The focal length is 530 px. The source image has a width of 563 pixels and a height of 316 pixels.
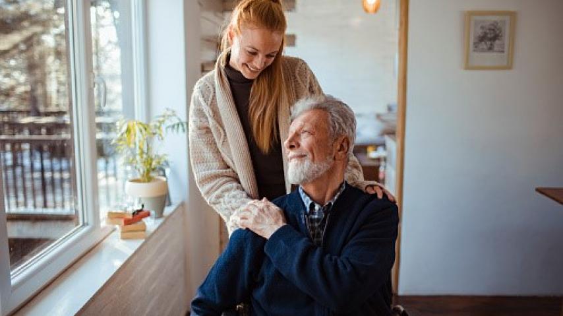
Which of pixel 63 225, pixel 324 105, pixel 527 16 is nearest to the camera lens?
pixel 324 105

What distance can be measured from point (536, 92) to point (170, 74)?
2240mm

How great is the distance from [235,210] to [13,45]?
0.85 meters

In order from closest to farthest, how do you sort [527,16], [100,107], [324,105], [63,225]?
[324,105], [63,225], [100,107], [527,16]

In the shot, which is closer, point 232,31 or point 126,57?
point 232,31

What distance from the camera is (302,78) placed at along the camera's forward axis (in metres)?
1.79

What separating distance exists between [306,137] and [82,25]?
1181 millimetres

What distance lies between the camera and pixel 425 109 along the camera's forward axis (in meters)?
3.38

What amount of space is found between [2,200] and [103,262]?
0.61 m

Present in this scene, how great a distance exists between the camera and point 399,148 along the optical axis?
3430mm

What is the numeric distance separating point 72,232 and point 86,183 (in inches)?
8.8

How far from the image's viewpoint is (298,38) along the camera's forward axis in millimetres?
6145

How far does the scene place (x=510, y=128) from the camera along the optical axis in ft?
11.1

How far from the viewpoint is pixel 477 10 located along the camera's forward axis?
3.27m

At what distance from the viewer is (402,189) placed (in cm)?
346

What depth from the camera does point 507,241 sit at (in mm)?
3467

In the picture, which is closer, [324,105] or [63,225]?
[324,105]

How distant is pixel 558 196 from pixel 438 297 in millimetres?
1328

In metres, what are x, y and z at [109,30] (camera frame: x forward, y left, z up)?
(2.59, 0.84, 0.62)

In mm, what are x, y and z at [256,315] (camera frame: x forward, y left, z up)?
(1550, 72, -457)

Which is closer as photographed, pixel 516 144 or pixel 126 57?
pixel 126 57

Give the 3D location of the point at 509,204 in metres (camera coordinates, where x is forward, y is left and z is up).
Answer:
(3.44, -1.46, -0.30)

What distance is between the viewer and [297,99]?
5.82ft
